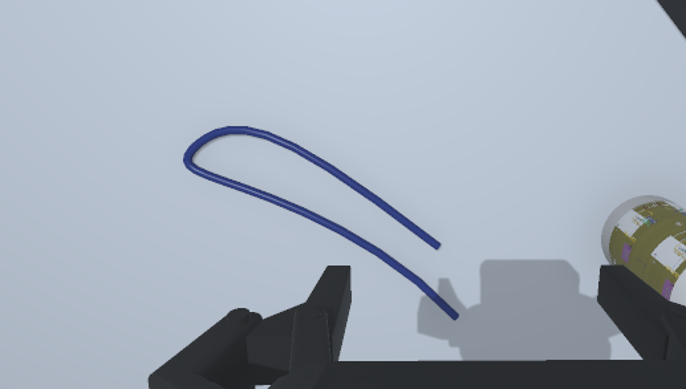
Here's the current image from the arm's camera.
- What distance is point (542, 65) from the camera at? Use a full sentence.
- Relative to the camera, point (542, 65) sits at a depth of 29.0 centimetres.
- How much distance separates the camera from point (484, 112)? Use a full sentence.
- The distance from the camera to point (484, 112) is 30.5 centimetres.
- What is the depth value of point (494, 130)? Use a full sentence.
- The range from the camera to point (494, 130) is 30.8 centimetres.
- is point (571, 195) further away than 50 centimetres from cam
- nope
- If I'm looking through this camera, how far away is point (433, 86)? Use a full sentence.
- The depth of point (433, 86) is 30.7 centimetres.
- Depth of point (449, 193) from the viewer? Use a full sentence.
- The z-distance from the camera to point (449, 193) is 32.5 centimetres.
